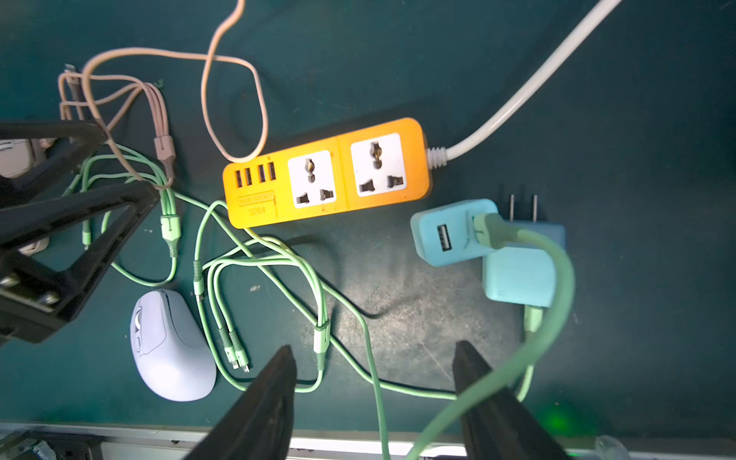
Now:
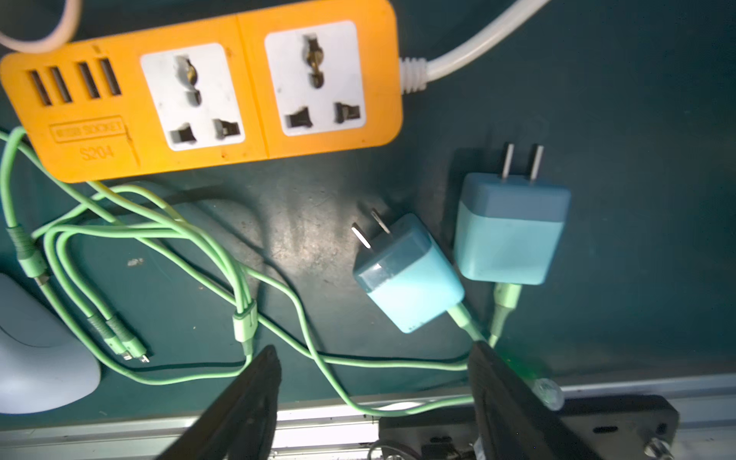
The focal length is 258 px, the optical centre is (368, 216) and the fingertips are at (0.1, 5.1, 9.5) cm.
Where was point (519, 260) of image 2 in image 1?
[530, 281]
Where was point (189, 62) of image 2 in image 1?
[311, 160]
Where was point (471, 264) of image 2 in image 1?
[492, 286]
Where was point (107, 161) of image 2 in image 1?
[261, 215]
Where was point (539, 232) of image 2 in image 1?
[542, 257]
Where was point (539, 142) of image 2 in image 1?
[537, 193]
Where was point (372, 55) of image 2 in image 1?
[409, 149]
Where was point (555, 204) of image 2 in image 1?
[553, 235]
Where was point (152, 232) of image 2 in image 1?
[274, 261]
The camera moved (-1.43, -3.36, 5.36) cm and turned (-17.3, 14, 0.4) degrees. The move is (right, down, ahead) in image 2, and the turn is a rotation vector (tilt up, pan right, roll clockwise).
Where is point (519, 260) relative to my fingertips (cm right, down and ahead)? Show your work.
In image 1: (530, 281)
Lens distortion: small
Without the rotation = (530, 281) rotated by (17.3, -14, -0.4) degrees = (449, 198)
Disparity in x = 449 − 519 = -70 px
Pixels from centre = 449 − 368 = 81 px
Depth = (focal length × move right − pixels from centre × move ahead) / disparity = (258 × (-1.43) − 81 × 5.36) / (-70) = (-368.94 − 434.16) / (-70) = -803.1 / (-70) = 11.5 cm
Right of the camera ≈ 6.7 cm
Down from the camera ≈ 1.8 cm
Offset = (right, down, depth) − fingertips = (6.7, 1.8, 11.5) − (0.1, 5.1, 9.5) = (6.6, -3.3, 2.0) cm
If I closed now, would that point be between the fingertips? no
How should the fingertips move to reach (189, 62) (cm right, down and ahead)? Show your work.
In image 1: (311, 160)
Lens distortion: small
Without the rotation = (311, 160) rotated by (17.3, -14, -0.4) degrees = (225, 59)
Disparity in x = 225 − 189 = 36 px
Pixels from centre = 225 − 368 = -143 px
Depth = (focal length × move right − pixels from centre × move ahead) / disparity = (258 × (-1.43) − (-143) × 5.36) / 36 = (-368.94 − (-766.48)) / 36 = 397.54 / 36 = 11.0 cm
Right of the camera ≈ -7.6 cm
Down from the camera ≈ -6.1 cm
Offset = (right, down, depth) − fingertips = (-7.6, -6.1, 11.0) − (0.1, 5.1, 9.5) = (-7.7, -11.2, 1.5) cm
If I closed now, would that point be between the fingertips? no
